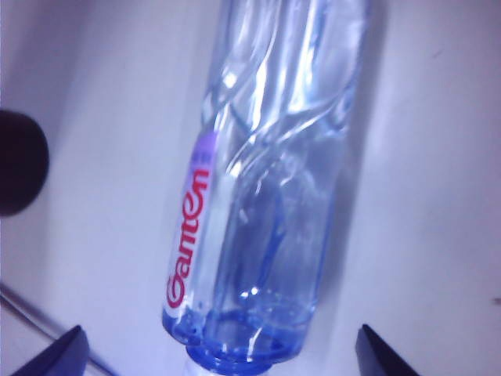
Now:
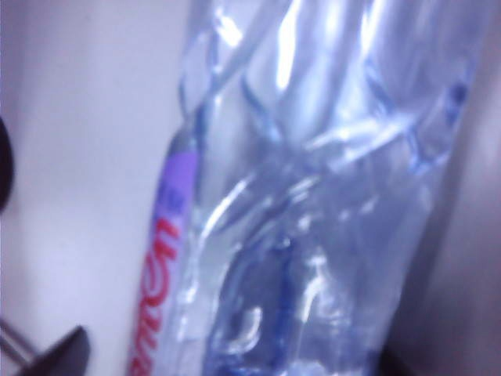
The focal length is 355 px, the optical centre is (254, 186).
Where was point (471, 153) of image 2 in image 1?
[370, 152]
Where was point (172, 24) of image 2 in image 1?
[187, 72]
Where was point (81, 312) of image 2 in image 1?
[95, 282]
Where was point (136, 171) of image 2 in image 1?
[153, 170]
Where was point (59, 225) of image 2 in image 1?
[85, 213]
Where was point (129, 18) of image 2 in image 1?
[157, 67]
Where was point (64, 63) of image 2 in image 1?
[104, 94]
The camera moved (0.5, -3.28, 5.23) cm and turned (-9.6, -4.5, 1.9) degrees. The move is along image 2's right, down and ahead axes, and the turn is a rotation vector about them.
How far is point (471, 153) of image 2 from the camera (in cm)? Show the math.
Match in image 1: (370, 152)
Lens distortion: small
With the camera's turn undone = (370, 152) rotated by (9.6, 4.5, -1.9) degrees = (404, 84)
Disparity in y = 84 - 153 = -69 px
Pixels from centre = 84 - 186 = -102 px
Depth = (focal length · move down - pixels from centre · move ahead) / disparity = (355 · (-3.28) - (-102) · 5.23) / (-69) = (-1164.4 - (-533.46)) / (-69) = -630.94 / (-69) = 9.1 cm
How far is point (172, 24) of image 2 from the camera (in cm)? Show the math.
Match in image 1: (187, 72)
Lens distortion: small
With the camera's turn undone = (187, 72) rotated by (9.6, 4.5, -1.9) degrees = (207, 6)
Disparity in x = 207 - 172 = 35 px
Pixels from centre = 207 - 254 = -47 px
Depth = (focal length · move right - pixels from centre · move ahead) / disparity = (355 · 0.5 - (-47) · 5.23) / 35 = (177.5 - (-245.81)) / 35 = 423.31 / 35 = 12.1 cm
